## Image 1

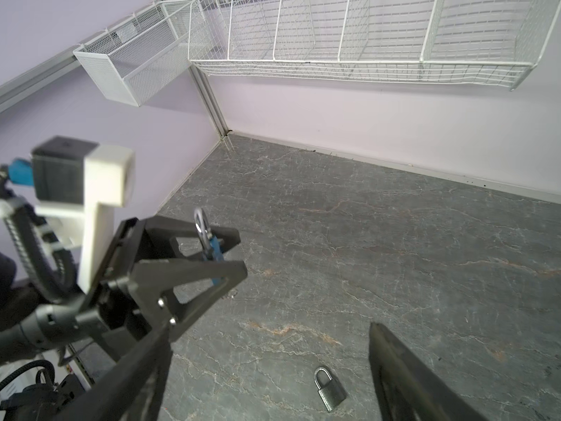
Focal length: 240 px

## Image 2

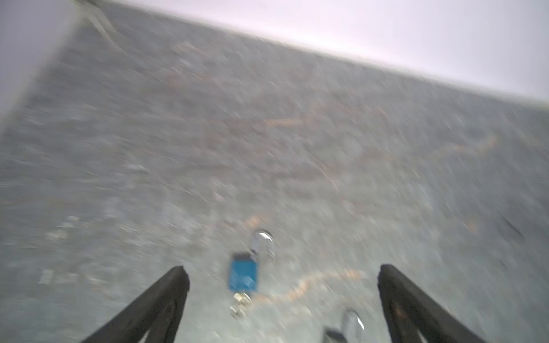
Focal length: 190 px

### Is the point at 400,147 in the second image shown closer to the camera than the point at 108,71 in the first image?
yep

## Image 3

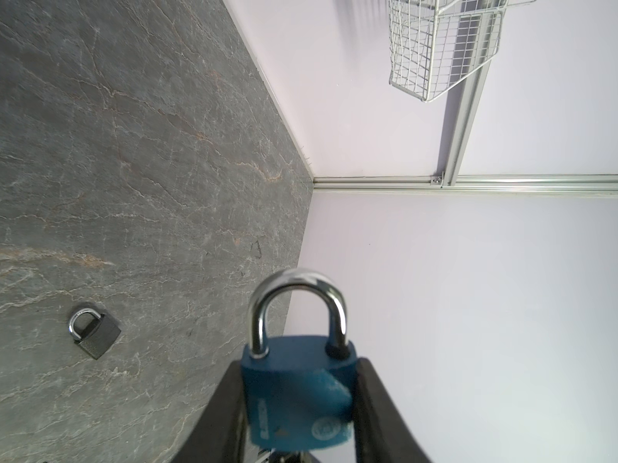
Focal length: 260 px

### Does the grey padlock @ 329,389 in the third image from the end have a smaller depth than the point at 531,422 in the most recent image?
yep

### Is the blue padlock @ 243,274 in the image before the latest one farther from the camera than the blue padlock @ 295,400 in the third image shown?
yep

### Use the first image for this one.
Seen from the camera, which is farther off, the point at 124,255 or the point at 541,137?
the point at 541,137

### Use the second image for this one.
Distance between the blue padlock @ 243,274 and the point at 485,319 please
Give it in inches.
14.6 inches

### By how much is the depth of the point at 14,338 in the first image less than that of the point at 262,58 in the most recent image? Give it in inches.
14.0 inches

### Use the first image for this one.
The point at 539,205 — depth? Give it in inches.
18.7 inches

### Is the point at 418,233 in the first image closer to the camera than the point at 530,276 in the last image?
yep

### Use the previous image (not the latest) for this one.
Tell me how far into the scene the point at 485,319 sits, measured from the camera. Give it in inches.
11.5 inches

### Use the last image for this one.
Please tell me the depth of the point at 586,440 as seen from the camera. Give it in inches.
21.2 inches

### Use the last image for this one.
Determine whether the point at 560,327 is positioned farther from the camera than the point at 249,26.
yep

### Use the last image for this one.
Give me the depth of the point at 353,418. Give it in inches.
3.4 inches

